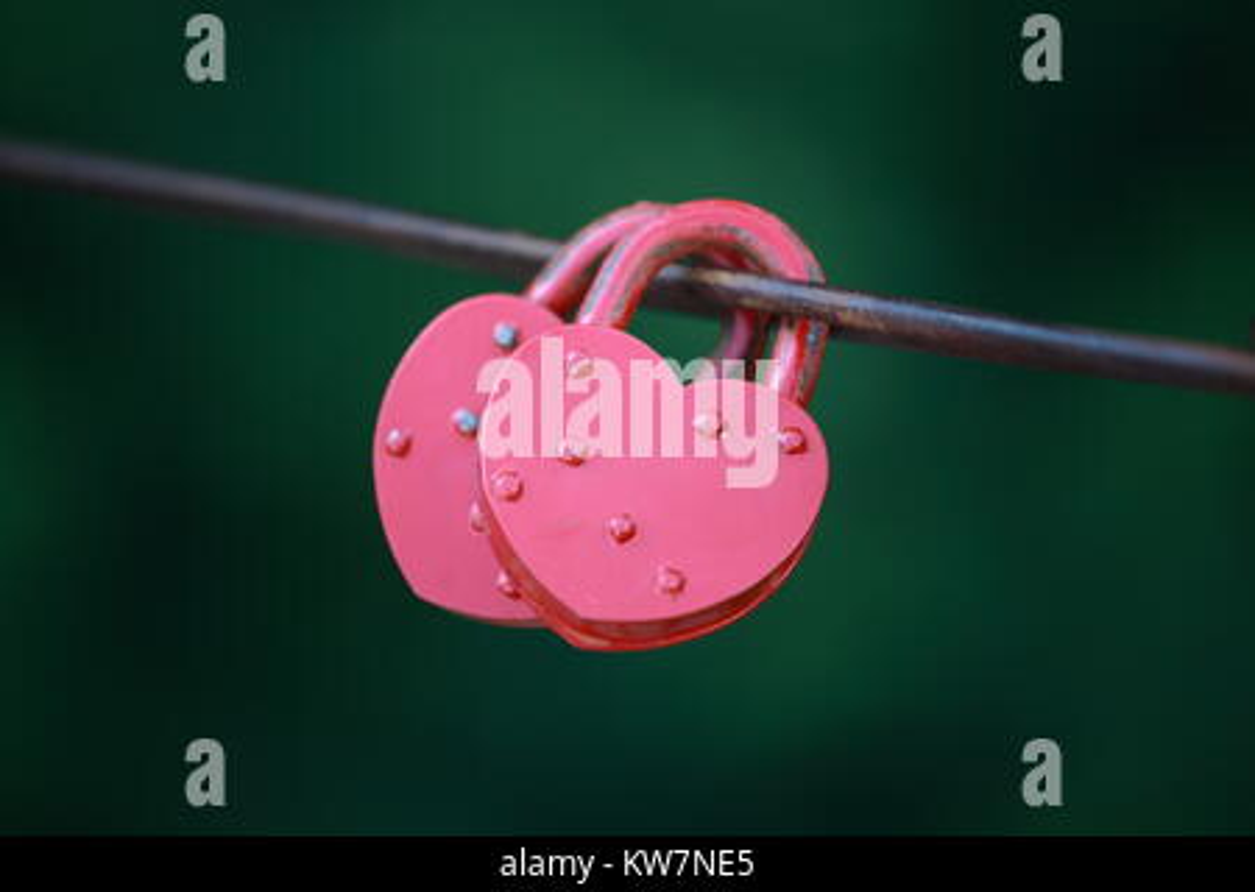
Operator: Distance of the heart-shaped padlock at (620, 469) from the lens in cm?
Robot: 32.6
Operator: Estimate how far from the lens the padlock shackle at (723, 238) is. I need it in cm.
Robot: 34.7
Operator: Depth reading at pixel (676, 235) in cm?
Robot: 34.7
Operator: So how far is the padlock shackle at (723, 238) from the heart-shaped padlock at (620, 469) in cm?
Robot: 5.1
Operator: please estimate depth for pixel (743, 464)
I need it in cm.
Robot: 33.0
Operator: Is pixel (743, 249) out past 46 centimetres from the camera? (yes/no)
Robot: No
